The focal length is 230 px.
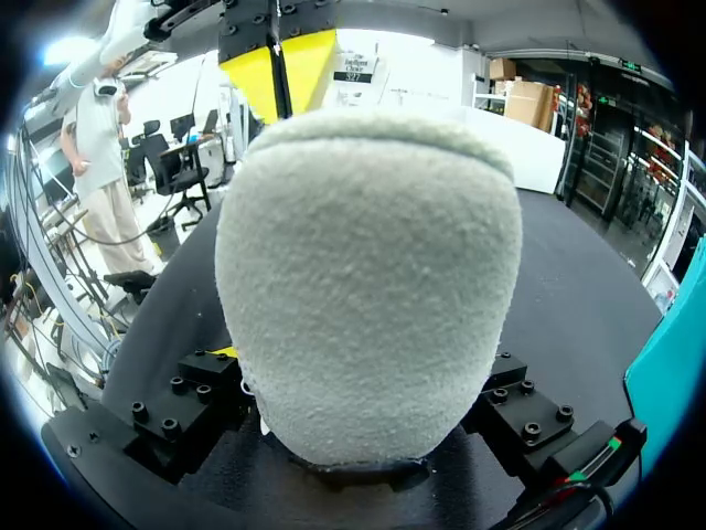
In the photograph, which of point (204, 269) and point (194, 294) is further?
point (204, 269)

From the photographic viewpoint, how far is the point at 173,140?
9.513 ft

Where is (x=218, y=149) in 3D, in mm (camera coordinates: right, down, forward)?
(-1423, -1162, 1950)

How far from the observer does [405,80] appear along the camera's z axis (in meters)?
3.37

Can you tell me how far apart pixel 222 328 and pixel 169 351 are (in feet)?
0.15

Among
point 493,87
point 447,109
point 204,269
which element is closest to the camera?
point 204,269

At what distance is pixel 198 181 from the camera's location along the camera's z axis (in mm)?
1636

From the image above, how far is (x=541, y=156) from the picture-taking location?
347mm

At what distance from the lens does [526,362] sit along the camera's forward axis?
0.11 metres

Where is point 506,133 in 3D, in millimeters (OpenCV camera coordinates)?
(286, -240, 322)

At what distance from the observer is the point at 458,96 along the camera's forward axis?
3548 mm

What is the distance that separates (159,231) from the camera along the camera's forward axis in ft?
3.99

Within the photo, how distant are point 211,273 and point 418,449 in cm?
19.7

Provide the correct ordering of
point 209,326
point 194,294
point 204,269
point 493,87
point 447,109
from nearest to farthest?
1. point 209,326
2. point 194,294
3. point 204,269
4. point 447,109
5. point 493,87

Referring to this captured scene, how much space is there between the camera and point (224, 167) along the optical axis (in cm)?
163.5

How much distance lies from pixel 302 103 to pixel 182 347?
158 mm

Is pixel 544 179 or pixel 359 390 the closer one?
pixel 359 390

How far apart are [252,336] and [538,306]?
0.21 metres

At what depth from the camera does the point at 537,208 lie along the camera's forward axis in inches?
12.69

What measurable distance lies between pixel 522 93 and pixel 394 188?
152.85 inches

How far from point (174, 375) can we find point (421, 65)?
5.05 metres

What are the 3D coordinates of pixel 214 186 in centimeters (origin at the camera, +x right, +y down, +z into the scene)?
(-115.9, -61.6, 161.4)

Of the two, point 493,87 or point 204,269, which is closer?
point 204,269
